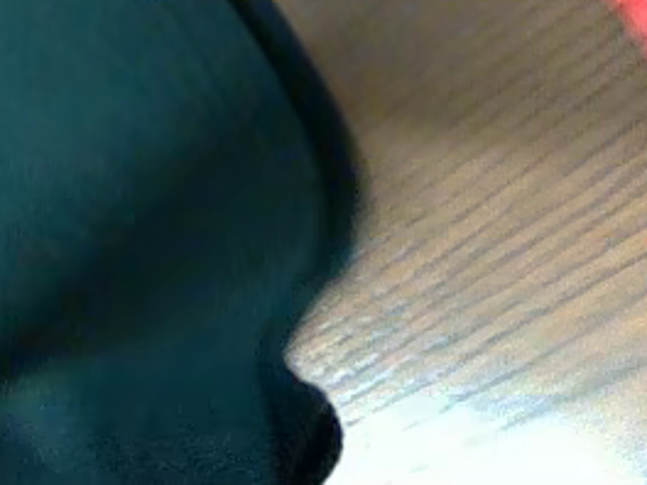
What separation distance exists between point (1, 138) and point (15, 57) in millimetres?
24

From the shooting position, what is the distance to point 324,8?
0.217m

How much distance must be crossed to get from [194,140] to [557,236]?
3.99 inches

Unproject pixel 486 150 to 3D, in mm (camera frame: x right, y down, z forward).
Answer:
(42, -24, 210)

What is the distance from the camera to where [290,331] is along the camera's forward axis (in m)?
0.222

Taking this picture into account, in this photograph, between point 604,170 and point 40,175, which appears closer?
point 604,170

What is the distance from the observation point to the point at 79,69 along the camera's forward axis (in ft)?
0.743

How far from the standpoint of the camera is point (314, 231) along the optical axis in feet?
0.718

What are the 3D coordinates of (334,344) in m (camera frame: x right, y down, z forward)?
(0.003, 0.028, 0.220)

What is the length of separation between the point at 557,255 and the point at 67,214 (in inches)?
5.38

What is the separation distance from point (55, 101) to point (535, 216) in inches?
5.41

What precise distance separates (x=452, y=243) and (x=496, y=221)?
13 mm

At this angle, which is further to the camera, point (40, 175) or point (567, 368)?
point (40, 175)

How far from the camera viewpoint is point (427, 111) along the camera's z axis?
213mm

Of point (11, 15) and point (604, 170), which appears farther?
point (11, 15)

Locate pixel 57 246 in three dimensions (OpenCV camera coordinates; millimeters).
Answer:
(-78, 1, 230)

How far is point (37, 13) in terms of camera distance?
22.6cm

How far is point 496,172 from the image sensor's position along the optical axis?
0.688 ft

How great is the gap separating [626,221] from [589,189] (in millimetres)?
12

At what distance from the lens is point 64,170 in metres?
0.229

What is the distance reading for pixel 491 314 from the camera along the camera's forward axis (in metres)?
0.211
